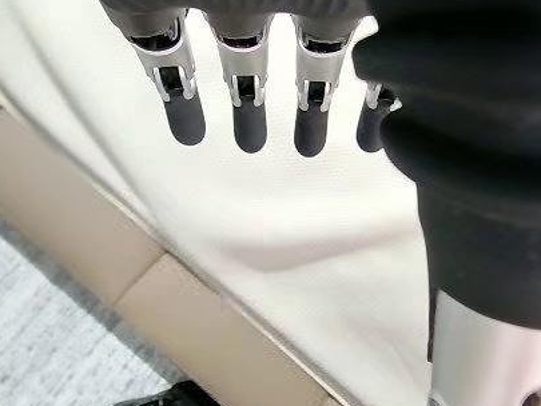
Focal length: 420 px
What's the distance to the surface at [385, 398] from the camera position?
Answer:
About 330 mm from the camera.
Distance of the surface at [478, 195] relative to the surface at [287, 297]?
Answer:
roughly 295 mm
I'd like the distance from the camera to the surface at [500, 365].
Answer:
Roughly 66 mm from the viewpoint.
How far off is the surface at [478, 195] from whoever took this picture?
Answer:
Its depth is about 54 mm.
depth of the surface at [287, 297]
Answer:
Looks like 338 mm.
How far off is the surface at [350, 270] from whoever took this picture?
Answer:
296 mm from the camera.
